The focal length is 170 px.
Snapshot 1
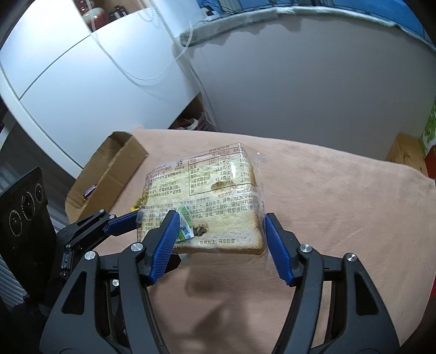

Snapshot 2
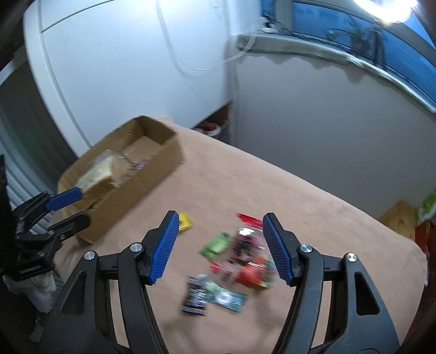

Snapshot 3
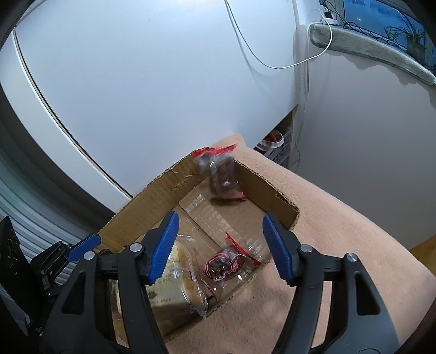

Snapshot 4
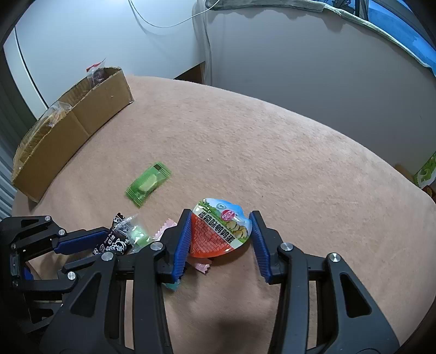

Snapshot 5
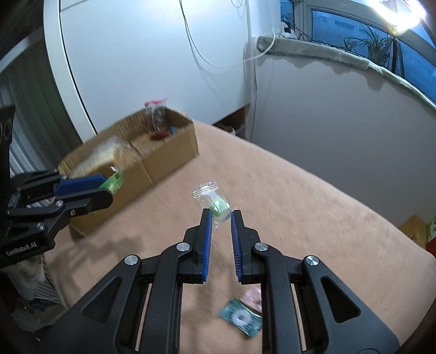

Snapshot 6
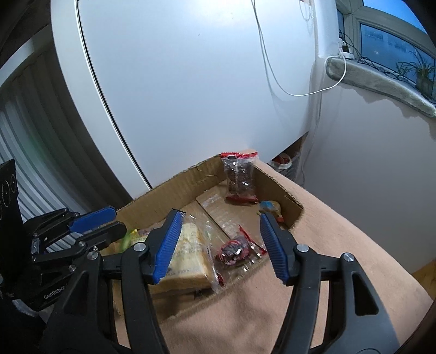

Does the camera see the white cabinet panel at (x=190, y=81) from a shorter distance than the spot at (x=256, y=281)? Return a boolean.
False

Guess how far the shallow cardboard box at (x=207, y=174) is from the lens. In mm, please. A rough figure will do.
286 mm.

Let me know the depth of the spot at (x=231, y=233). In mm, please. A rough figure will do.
235 mm.

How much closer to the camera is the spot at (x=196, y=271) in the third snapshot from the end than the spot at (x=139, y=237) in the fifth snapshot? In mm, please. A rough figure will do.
84 mm.

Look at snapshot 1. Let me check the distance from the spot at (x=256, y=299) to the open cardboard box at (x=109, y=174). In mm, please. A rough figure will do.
339 mm.

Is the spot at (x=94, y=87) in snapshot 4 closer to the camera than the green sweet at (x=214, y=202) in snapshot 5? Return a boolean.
False

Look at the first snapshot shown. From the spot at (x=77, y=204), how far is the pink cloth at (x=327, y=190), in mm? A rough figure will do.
586 mm.

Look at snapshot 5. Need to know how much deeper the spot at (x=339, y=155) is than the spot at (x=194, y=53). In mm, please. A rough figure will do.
136 mm.

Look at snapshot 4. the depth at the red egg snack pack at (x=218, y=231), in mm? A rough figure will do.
106 mm.

